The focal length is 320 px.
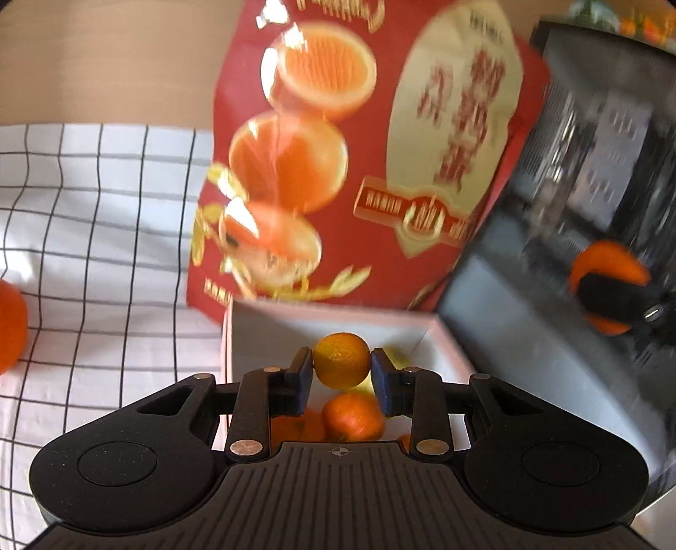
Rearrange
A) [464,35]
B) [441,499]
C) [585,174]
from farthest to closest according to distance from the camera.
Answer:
[585,174], [464,35], [441,499]

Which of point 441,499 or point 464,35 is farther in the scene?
point 464,35

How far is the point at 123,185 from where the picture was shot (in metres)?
0.245

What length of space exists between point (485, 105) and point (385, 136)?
95mm

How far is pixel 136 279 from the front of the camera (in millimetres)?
253

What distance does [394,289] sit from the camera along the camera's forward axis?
27.7cm

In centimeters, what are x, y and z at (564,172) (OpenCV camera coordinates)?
(23.3, -11.0, 25.2)

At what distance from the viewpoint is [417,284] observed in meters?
0.281

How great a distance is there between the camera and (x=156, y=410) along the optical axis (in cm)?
7.0

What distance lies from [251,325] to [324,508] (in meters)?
0.208

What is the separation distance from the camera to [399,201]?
0.233m

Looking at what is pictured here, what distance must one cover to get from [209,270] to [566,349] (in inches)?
12.97

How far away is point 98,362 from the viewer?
0.653 ft

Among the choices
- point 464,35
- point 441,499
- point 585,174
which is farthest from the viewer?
point 585,174

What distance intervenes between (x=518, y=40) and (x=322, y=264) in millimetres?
277

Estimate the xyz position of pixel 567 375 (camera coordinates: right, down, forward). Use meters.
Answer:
(0.204, 0.086, 0.218)

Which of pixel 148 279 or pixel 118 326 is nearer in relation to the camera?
pixel 118 326

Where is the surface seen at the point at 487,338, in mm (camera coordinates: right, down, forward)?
(158, 63, 306)

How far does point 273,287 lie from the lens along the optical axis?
9.97 inches

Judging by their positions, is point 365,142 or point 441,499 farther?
point 365,142

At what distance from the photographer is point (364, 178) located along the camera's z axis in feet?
0.720

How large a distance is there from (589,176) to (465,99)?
0.140 metres

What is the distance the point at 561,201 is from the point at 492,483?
0.329 m
